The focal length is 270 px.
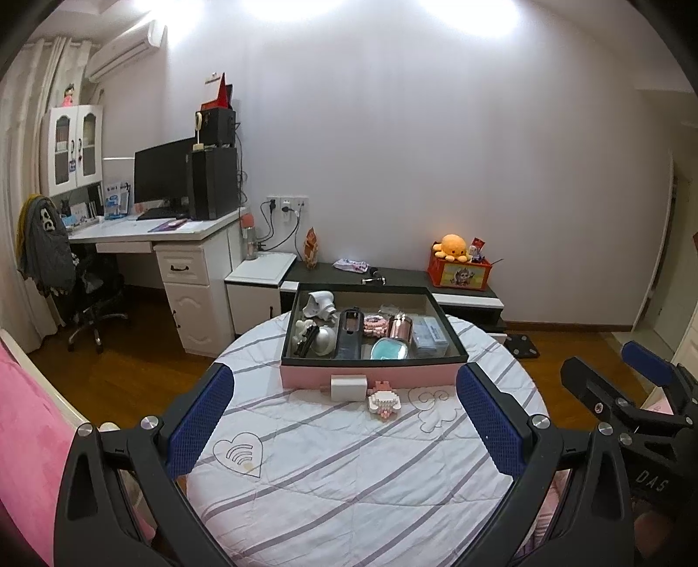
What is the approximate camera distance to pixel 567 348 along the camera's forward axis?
4.892 feet

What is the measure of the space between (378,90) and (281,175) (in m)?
0.732

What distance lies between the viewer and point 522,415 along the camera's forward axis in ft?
0.214

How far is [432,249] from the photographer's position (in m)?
1.439

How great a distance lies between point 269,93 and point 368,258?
1.157m

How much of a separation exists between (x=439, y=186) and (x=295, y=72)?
1055 mm

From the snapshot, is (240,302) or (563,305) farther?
(563,305)

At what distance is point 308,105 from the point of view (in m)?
1.222

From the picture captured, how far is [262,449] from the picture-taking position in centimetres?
27.5

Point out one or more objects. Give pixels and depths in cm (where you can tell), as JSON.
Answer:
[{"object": "clear plastic packet", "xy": [430, 337]}, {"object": "teal oval case", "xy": [389, 349], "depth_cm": 40.9}, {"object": "white hairdryer-like gadget", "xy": [321, 304], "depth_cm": 51.7}, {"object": "small white cube-shaped charger", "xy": [348, 387], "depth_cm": 34.8}, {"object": "rose-gold metal cylinder", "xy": [400, 326], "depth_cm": 44.3}]

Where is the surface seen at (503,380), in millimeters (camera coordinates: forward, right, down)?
(386, 279, 162)

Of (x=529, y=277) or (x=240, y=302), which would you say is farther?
(x=529, y=277)

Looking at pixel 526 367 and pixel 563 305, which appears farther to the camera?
pixel 563 305

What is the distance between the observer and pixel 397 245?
5.069 feet

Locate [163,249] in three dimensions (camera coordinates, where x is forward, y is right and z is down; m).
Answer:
(1.061, -0.850, -0.177)

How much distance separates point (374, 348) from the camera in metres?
0.414

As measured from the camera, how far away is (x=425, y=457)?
27.4 centimetres

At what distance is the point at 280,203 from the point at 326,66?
34.02 inches
